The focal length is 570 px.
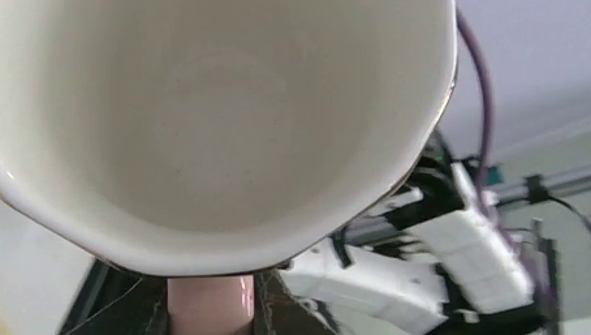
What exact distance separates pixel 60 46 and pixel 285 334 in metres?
0.073

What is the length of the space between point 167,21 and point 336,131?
4.7 centimetres

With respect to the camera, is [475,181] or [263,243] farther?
[475,181]

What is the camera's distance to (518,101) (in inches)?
34.81

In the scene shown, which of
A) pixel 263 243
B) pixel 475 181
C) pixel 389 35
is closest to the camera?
pixel 263 243

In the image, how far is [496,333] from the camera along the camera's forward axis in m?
0.564

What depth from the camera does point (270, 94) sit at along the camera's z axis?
0.438 feet

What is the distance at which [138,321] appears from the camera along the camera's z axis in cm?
8.9

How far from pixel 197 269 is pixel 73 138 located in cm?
4.7

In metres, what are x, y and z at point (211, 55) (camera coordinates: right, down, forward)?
(-0.020, -0.027, 0.135)

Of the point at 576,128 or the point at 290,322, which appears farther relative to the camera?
the point at 576,128

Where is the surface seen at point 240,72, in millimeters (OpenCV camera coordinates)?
(-14, -22, 135)

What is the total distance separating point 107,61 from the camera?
0.123m

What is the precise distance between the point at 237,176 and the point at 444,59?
54 mm

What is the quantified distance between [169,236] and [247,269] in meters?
0.019

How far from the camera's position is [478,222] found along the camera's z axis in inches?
18.35

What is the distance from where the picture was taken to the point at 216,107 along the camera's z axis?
135 millimetres

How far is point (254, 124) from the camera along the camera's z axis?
133 millimetres

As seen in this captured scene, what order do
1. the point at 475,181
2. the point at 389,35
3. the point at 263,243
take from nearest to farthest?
the point at 263,243 < the point at 389,35 < the point at 475,181

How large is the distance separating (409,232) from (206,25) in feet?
1.159

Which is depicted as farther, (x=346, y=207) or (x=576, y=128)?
(x=576, y=128)

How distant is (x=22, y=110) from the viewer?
99 mm

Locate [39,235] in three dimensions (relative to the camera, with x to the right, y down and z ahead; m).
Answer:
(-0.217, 0.057, 0.455)
